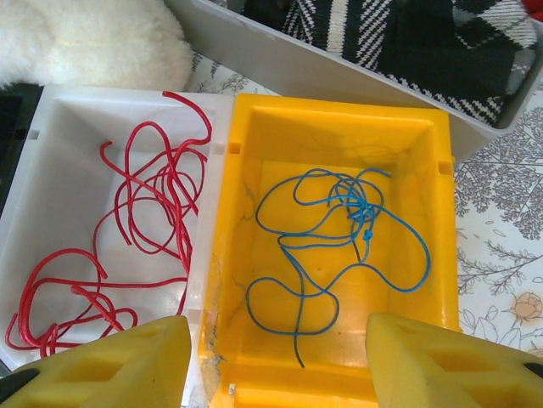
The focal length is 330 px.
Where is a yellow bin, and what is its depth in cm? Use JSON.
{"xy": [283, 138], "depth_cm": 21.0}
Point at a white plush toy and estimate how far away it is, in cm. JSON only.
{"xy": [95, 42], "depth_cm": 19.1}
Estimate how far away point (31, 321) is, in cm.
19.2
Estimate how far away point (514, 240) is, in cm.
23.6
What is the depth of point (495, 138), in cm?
17.9
